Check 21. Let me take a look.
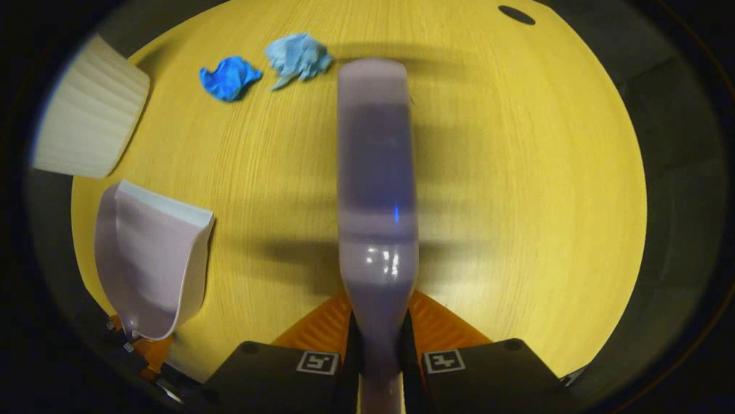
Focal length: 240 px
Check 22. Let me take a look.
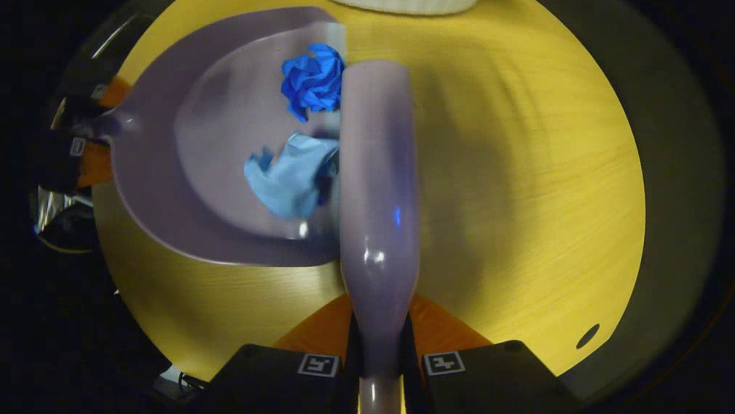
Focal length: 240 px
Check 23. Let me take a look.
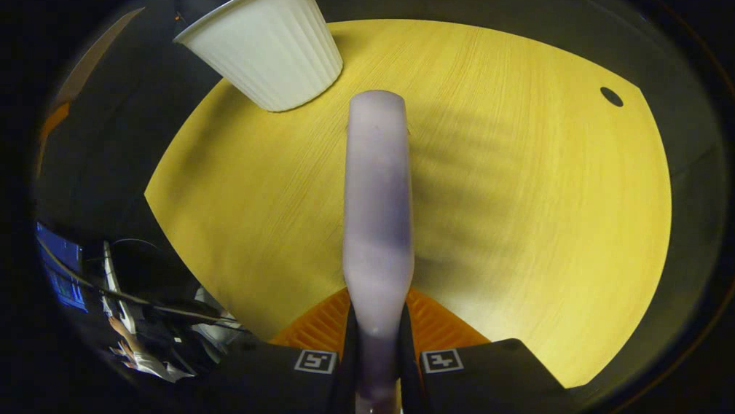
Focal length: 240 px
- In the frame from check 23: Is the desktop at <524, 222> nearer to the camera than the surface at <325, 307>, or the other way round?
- The surface at <325, 307>.
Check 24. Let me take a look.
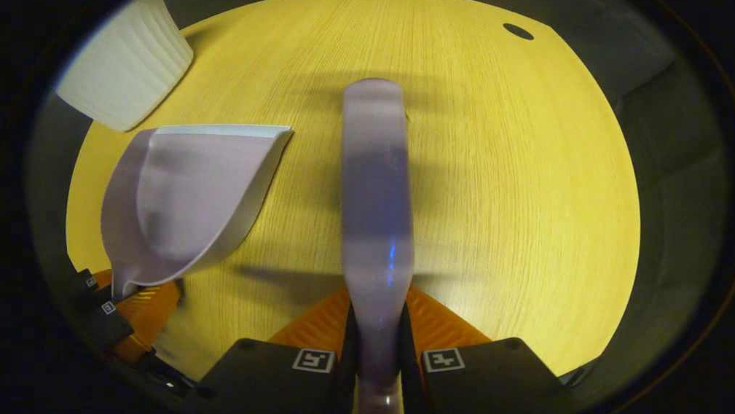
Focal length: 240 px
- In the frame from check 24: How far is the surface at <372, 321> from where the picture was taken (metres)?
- It's about 0.096 m away.
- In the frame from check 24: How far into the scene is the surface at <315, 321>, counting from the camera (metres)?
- Estimated at 0.099 m.
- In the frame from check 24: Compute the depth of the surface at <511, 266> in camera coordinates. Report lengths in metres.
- Roughly 0.152 m.
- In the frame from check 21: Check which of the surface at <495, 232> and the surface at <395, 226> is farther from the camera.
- The surface at <495, 232>, I'd say.
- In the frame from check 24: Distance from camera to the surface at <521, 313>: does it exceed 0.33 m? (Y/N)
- N.
